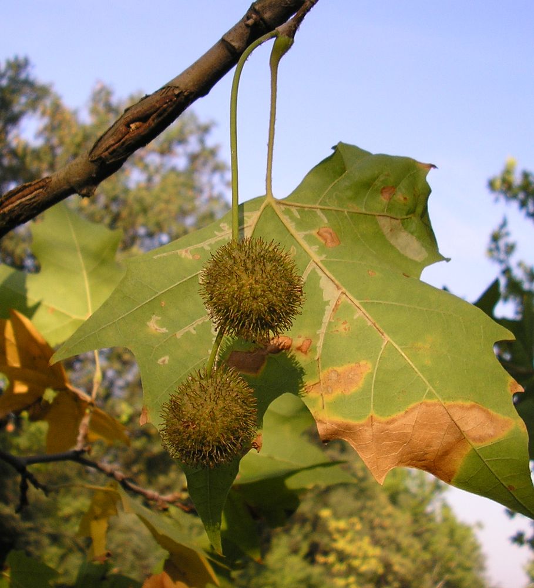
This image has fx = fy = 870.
<question>Say which is more distant from the camera: the long green stem located at x=235, y=127 or the maple-like leaf located at x=98, y=521.</question>
<answer>maple-like leaf</answer>
<question>Camera-to-sycamore leaf located at x=276, y=474 range? Answer in centimetres. Number only.</question>
<answer>31</answer>
<question>Estimate how far from the lens the spiky seed ball located at x=252, y=289 is. Answer in centimetres. Number only.</question>
<answer>23</answer>
<question>For this image, determine the depth of the yellow leaf located at x=71, y=420. Answer in centimetres. Number only.</question>
<answer>35</answer>
<question>How far off is the sycamore leaf located at x=276, y=474 from the maple-like leaf located at x=98, y=521? Answer in centimetres. Number only.</question>
<answer>8</answer>
<question>Find the distance between the spot at pixel x=252, y=369 and the camera. Answer in centimetres. Number only.</question>
<answer>24</answer>
<question>Checking: how far is the spot at pixel x=195, y=466 from my camera right now? Answer in centimetres. Number only.</question>
<answer>23</answer>
